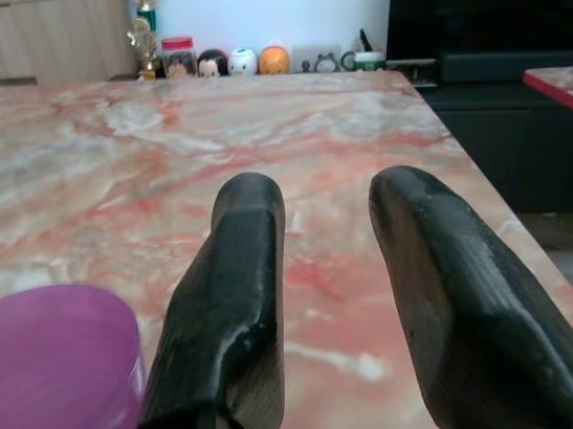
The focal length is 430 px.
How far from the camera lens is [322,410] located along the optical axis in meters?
0.186

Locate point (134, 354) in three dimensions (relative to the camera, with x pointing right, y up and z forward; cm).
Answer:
(-4.6, -4.3, 12.9)

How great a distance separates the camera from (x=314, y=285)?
25.5 centimetres

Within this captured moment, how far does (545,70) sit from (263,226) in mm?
782

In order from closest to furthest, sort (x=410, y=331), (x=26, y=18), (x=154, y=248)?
(x=410, y=331)
(x=154, y=248)
(x=26, y=18)

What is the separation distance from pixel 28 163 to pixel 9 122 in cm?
18.0

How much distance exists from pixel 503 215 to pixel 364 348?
0.573ft

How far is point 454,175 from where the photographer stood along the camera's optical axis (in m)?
0.376

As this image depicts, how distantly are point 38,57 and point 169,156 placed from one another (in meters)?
0.617

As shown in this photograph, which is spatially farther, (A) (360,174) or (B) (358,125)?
(B) (358,125)

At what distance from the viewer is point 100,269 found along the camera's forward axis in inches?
11.05

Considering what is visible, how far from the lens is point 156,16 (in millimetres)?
1268

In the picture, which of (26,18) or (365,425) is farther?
(26,18)

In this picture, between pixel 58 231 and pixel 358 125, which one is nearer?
pixel 58 231

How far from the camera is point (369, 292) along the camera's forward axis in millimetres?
247

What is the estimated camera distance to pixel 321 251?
0.282 metres

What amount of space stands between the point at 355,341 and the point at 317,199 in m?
0.149

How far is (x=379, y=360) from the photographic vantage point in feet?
0.682

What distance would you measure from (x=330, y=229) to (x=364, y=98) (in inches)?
13.51

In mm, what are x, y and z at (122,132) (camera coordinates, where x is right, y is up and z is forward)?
(-204, 102, 516)

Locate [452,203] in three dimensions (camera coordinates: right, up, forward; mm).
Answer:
(30, 2, 76)

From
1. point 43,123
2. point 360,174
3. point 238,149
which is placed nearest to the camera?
point 360,174

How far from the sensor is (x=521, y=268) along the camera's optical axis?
0.215 ft
